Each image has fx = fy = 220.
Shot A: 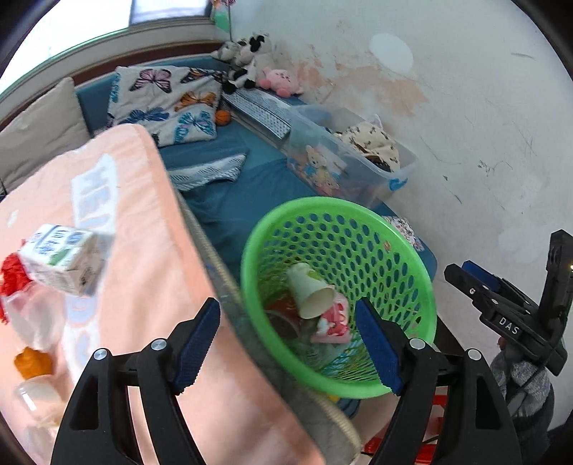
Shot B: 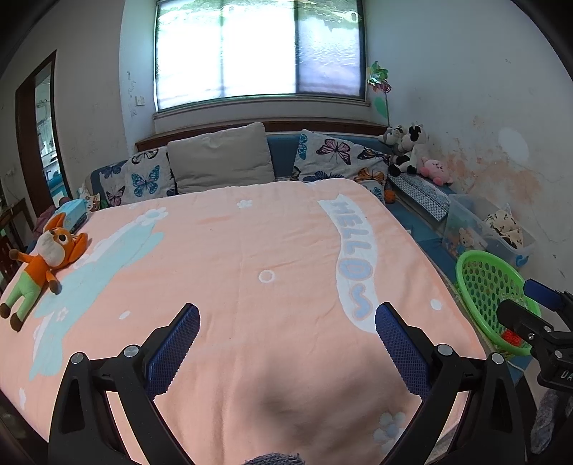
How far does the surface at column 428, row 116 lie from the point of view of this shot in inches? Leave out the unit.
40.7
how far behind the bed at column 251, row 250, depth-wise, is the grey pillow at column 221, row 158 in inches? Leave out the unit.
28.9
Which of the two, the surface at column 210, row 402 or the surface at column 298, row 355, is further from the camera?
surface at column 298, row 355
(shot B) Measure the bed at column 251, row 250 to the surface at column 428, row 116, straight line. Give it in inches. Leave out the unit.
57.2
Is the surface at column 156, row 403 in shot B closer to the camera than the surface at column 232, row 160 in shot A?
Yep.
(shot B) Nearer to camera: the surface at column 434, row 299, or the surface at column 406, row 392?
surface at column 406, row 392
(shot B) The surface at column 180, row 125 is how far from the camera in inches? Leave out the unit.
64.4
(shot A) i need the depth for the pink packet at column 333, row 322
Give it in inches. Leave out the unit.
14.9
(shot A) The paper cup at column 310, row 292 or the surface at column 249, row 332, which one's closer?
surface at column 249, row 332
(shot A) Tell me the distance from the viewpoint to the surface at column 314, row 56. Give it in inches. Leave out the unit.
29.5
